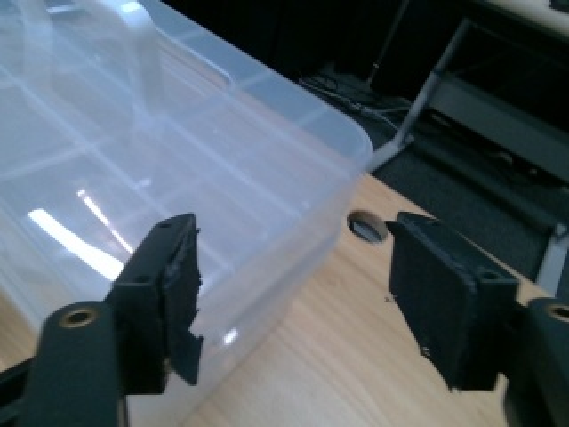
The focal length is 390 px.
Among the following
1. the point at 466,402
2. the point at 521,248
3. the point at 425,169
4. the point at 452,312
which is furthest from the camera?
the point at 425,169

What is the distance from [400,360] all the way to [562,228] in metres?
1.68

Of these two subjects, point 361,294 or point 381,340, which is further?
point 361,294

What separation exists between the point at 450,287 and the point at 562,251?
1.81 m

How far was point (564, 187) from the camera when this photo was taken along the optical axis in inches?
76.40

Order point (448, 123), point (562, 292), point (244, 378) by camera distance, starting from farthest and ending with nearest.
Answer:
point (448, 123)
point (562, 292)
point (244, 378)

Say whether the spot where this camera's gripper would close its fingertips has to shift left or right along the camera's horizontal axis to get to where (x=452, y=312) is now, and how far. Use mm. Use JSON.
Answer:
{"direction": "right", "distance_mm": 30}

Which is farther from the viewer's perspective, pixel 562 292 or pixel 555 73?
pixel 555 73

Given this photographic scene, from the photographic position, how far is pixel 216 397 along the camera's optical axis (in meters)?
0.28

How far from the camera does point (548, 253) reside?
60.02 inches

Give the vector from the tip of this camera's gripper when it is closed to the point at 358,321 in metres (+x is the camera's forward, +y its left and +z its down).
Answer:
(0.241, -0.064, 0.089)

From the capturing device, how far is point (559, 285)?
1466 millimetres

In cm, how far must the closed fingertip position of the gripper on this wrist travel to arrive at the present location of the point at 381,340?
26.8

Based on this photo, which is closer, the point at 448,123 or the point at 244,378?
the point at 244,378

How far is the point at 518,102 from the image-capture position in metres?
1.73

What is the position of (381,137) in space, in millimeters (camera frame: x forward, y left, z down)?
(1842, -452, -355)

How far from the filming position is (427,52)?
1889 mm

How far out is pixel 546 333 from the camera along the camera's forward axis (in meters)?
0.06

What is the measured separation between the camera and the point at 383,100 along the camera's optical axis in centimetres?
207.8

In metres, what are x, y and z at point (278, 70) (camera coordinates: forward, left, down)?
(1.744, 0.030, -0.647)

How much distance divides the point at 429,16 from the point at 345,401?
192.7cm

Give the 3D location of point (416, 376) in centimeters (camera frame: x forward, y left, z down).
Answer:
(33.2, -11.2, 13.8)

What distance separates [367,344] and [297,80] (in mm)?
1816

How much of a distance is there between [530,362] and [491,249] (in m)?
1.62

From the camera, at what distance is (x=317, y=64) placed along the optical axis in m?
2.06

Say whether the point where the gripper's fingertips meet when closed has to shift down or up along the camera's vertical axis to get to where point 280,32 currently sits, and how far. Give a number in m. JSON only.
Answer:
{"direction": "up", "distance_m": 0.738}

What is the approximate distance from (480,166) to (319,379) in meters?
1.87
